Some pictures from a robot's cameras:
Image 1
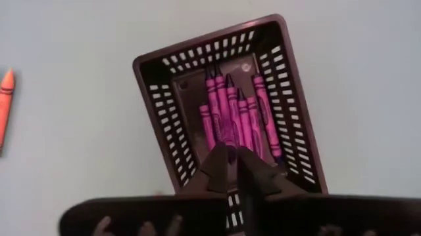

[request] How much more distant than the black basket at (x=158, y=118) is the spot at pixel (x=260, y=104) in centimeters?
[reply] 4.8 cm
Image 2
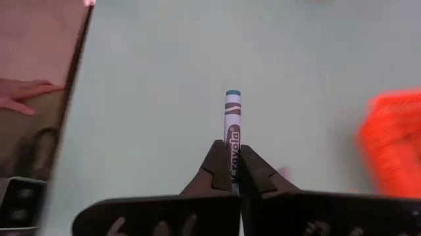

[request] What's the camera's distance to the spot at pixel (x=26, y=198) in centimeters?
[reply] 20.6 cm
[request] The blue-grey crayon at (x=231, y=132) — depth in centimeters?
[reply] 9.7 cm
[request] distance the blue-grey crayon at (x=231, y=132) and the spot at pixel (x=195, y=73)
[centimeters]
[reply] 18.3 cm
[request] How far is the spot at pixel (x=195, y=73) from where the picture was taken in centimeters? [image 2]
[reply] 26.6 cm
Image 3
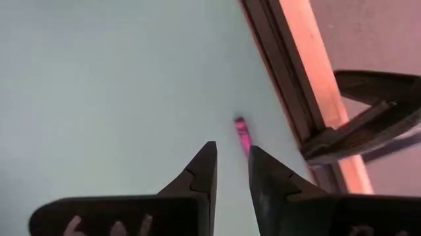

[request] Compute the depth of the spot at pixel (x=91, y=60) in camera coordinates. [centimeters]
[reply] 18.2 cm
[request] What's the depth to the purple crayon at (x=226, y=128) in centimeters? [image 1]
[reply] 18.9 cm
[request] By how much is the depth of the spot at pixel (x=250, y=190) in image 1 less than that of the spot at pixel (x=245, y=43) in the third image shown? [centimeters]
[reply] 9.7 cm
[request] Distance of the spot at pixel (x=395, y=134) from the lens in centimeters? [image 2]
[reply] 17.3 cm
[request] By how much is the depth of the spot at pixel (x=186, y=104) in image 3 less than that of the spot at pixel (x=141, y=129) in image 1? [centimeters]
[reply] 2.9 cm
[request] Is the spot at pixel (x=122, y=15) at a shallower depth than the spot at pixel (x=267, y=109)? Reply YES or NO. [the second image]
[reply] NO
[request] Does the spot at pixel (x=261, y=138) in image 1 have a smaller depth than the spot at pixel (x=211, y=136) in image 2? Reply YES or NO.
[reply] YES
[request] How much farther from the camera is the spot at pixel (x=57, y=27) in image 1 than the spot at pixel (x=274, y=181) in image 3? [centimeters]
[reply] 13.5 cm
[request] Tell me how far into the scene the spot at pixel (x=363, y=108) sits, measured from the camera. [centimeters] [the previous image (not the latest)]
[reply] 22.9 cm
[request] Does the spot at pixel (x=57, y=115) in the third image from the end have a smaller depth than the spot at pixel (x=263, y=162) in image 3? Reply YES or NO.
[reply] NO
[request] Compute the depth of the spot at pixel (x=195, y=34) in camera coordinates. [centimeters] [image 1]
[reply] 20.6 cm
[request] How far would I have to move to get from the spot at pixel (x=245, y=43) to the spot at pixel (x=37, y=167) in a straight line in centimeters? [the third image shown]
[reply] 23.6 cm
